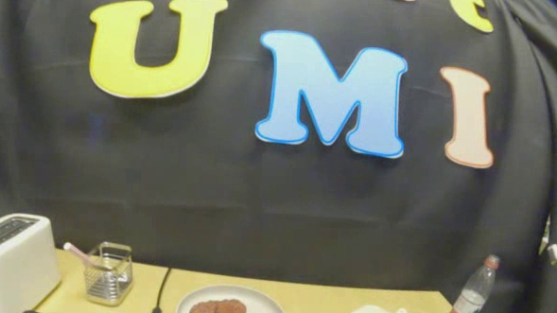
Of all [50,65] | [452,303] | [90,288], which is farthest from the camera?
[452,303]

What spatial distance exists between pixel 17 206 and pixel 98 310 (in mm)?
461

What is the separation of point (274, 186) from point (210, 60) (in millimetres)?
367

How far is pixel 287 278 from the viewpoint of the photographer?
0.727 m

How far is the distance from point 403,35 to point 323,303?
0.814 meters

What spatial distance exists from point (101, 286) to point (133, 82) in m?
0.519

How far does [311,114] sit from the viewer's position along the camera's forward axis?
0.702 metres

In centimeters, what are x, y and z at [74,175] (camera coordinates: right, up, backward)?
(-49.8, -2.9, -62.5)

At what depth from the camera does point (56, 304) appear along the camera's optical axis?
1.314 feet

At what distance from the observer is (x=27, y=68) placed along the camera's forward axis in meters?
0.578

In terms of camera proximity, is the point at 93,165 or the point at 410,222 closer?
the point at 93,165

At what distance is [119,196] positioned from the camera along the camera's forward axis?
0.648 m

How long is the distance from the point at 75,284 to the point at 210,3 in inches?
32.32

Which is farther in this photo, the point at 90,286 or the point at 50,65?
the point at 50,65

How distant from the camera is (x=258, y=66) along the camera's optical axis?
682 mm

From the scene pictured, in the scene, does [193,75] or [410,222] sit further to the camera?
[410,222]

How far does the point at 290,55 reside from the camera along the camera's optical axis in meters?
0.687

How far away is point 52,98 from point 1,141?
8.41 inches

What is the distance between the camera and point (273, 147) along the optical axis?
0.697m

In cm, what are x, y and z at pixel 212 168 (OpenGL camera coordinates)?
(-15.0, -3.1, -68.0)

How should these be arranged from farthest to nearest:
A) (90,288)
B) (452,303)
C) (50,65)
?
1. (452,303)
2. (50,65)
3. (90,288)

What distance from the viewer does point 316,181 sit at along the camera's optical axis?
71.6cm

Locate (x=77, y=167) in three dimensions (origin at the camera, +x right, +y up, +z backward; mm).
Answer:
(-486, -8, -625)
